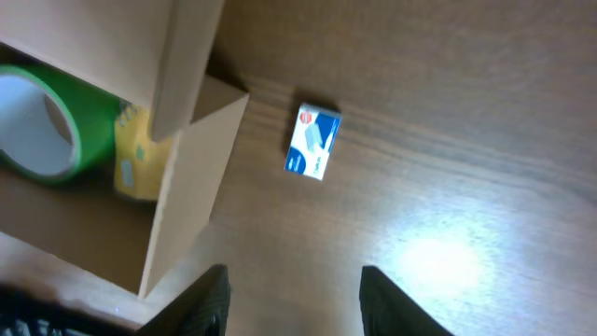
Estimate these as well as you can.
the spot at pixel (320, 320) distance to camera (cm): 31.8
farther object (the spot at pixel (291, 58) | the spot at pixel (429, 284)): spot at pixel (429, 284)
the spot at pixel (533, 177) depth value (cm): 22.0
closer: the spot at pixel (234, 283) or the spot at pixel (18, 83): spot at pixel (18, 83)
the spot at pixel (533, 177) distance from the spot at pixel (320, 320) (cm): 23.5
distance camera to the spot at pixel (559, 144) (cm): 20.8
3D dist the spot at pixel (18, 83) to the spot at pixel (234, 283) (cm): 25.8
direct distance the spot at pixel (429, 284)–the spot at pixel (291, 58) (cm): 23.0
